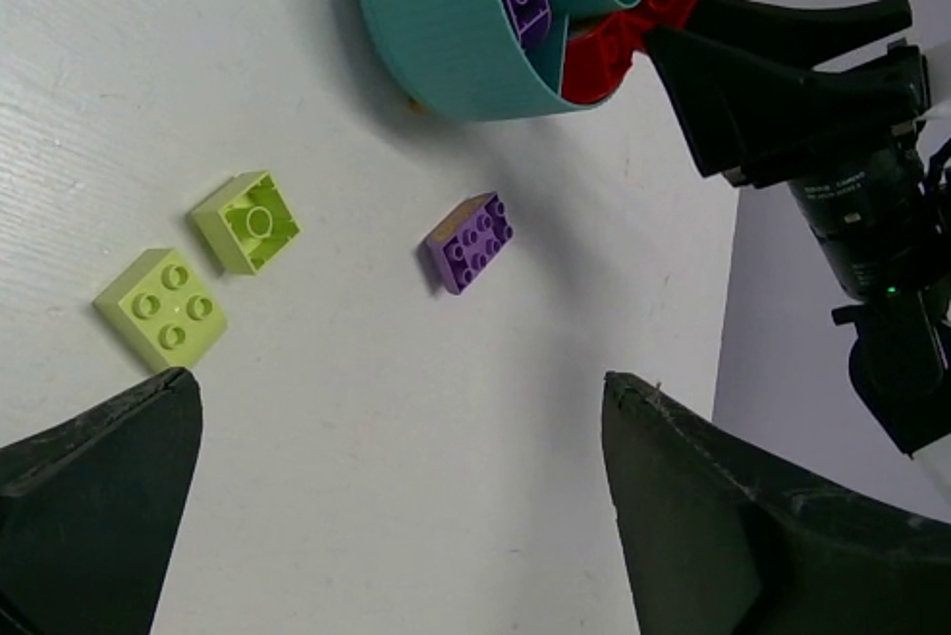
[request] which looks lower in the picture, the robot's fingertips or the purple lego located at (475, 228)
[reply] In the picture, the robot's fingertips appear lower than the purple lego located at (475, 228).
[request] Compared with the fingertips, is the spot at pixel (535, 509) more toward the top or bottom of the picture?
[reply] The spot at pixel (535, 509) is nearer the bottom of the picture than the fingertips.
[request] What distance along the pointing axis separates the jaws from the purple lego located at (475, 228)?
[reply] About 22.5 centimetres, forward only.
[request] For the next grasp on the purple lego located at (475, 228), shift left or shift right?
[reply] The purple lego located at (475, 228)? right.
